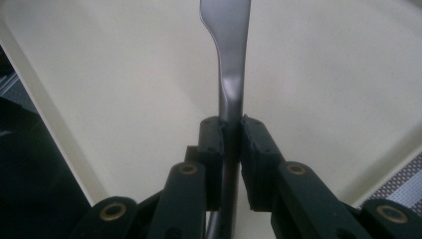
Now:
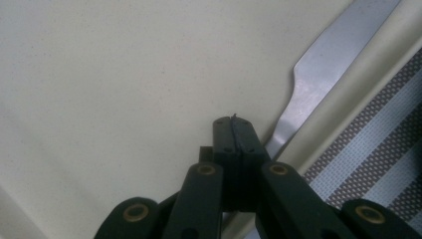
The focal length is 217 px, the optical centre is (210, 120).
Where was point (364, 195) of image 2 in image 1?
out of view
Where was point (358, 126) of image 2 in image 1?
[395, 186]
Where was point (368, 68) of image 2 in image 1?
[404, 139]
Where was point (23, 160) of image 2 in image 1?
[125, 177]
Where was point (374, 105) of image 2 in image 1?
[411, 169]
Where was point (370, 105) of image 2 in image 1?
[407, 169]
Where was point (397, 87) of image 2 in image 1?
out of view
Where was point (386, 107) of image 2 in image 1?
out of view
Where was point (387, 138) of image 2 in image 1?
out of view
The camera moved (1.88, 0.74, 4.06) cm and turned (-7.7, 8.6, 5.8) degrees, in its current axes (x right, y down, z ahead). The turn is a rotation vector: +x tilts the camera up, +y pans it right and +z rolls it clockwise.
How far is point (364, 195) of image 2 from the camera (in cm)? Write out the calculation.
In image 1: out of view, so can't triangulate
Depth ≈ 10.5 cm
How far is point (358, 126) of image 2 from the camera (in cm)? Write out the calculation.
In image 1: (395, 186)
Lens distortion: small
Corrected for the turn = (395, 186) rotated by (7.7, -8.6, -5.8) degrees = (345, 135)
Parallax in x = 345 − 358 = -13 px
Pixels from centre = 345 − 210 = 135 px
Depth = (focal length × move right − pixels from centre × move ahead) / parallax = (217 × 1.88 − 135 × 4.06) / (-13) = (407.96 − 548.1) / (-13) = -140.14 / (-13) = 10.8 cm
